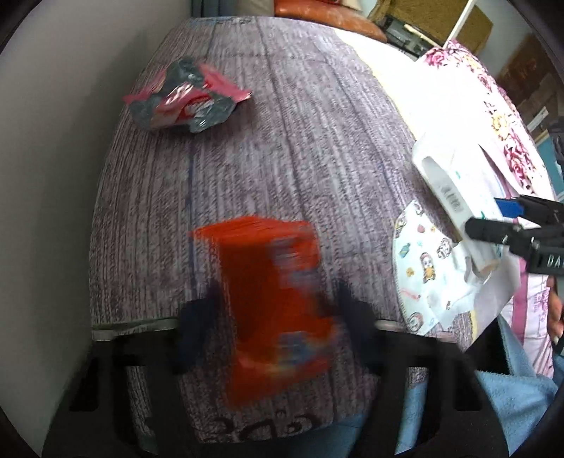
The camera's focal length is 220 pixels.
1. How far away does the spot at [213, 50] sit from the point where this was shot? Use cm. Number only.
21.1
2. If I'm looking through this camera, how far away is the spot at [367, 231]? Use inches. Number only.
6.1
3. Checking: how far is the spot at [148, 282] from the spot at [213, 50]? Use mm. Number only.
293
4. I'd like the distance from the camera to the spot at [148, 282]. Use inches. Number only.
4.7
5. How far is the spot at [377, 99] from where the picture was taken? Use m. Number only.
0.224
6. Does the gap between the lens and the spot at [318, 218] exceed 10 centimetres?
Yep
